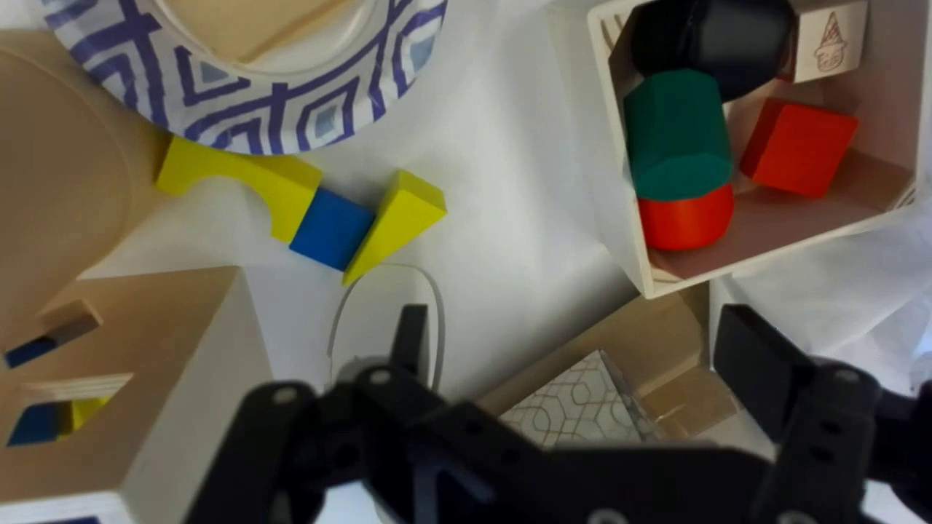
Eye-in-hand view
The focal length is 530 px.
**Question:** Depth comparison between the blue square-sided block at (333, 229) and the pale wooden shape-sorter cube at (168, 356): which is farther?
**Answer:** the blue square-sided block

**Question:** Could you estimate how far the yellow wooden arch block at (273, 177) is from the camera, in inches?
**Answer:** about 9.1 inches

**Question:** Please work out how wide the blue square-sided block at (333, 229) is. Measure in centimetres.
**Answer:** about 2.9 centimetres

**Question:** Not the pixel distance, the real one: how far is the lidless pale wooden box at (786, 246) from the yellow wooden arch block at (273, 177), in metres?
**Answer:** about 0.234 metres

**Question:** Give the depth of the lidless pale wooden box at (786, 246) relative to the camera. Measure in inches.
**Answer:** about 9.7 inches

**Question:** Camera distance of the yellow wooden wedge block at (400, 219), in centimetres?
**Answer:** about 24.9 centimetres

